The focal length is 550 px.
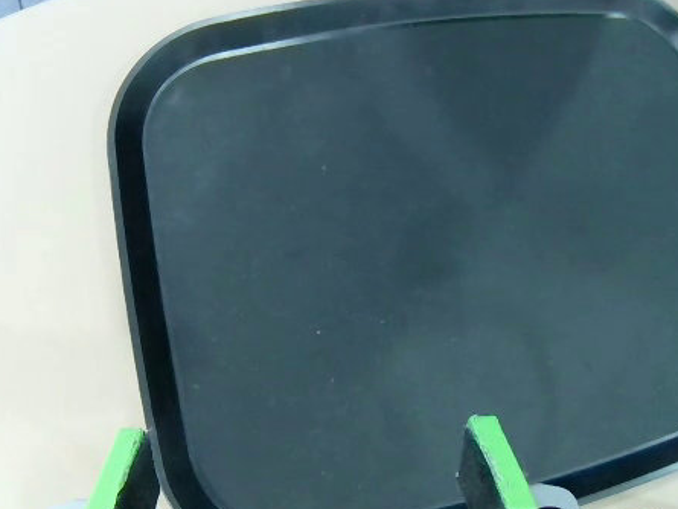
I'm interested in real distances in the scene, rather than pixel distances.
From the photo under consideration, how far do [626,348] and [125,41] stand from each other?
1.016ft

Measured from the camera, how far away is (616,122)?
0.884ft

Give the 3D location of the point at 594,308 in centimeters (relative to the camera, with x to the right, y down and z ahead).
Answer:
(12.7, 2.5, 25.3)

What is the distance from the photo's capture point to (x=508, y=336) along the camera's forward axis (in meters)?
0.250

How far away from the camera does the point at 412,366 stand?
0.807 feet

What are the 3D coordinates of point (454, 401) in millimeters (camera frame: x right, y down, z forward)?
(54, 67, 244)

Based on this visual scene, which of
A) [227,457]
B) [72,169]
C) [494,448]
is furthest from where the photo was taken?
[72,169]

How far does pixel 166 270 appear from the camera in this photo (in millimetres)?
250

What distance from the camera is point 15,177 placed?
0.260m

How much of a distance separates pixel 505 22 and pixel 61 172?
0.250m

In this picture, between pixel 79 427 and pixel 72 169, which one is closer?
pixel 79 427

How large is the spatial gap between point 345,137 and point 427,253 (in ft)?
0.222

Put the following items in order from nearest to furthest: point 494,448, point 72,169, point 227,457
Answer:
point 494,448 → point 227,457 → point 72,169

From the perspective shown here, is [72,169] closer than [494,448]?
No

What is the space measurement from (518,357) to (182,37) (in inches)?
8.98

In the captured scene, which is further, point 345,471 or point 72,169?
point 72,169

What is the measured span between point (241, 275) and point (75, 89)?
5.59 inches

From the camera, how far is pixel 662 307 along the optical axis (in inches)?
10.01

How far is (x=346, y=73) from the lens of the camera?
268 millimetres

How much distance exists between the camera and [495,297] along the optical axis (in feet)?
0.827

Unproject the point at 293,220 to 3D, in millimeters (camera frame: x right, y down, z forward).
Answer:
(-21, -16, 255)

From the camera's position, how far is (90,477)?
0.236 meters

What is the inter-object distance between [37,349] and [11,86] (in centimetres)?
15.2
